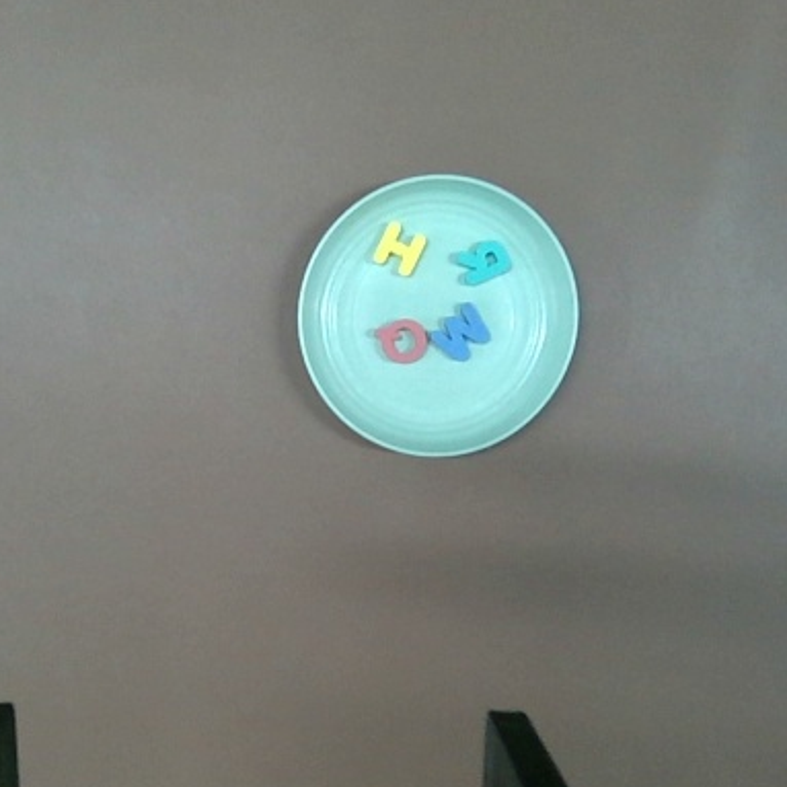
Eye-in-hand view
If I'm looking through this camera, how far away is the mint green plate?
Approx. 59.6 centimeters.

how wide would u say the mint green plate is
Approx. 19.8 centimeters.

